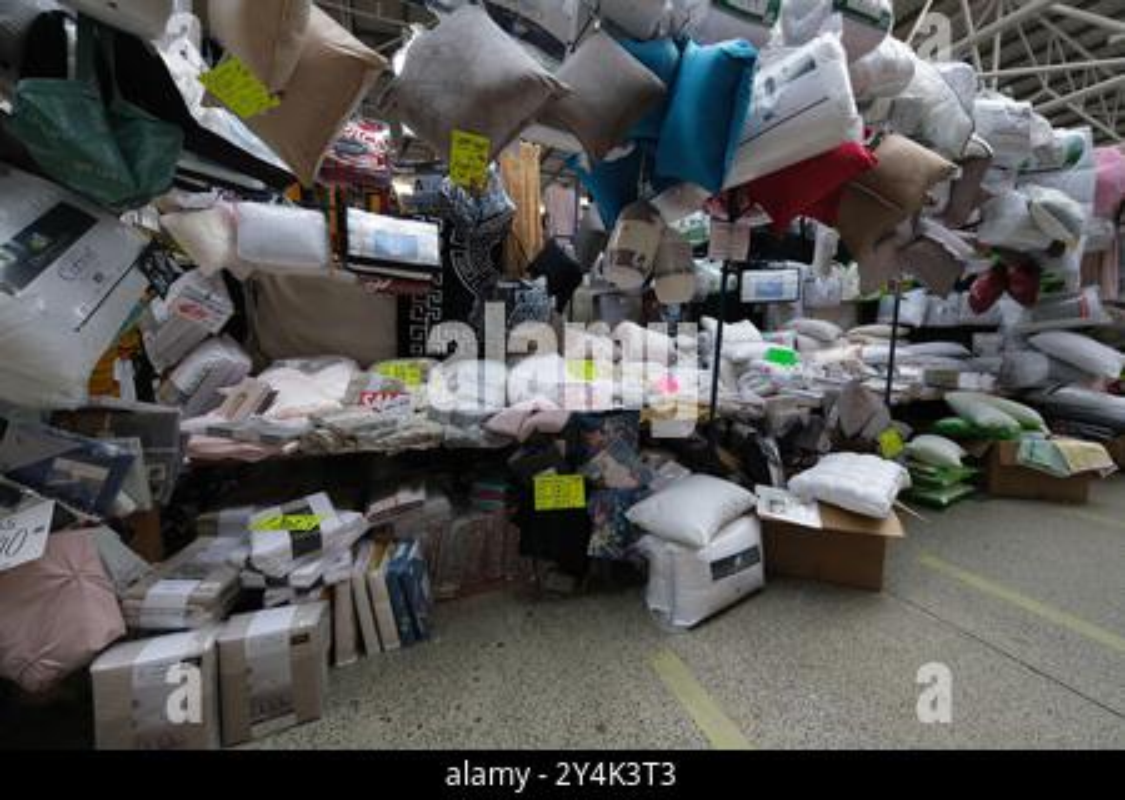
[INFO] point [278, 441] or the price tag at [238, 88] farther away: point [278, 441]
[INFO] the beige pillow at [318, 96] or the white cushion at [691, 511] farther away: the white cushion
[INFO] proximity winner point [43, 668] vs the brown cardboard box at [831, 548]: point [43, 668]
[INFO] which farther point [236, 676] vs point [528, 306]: point [528, 306]
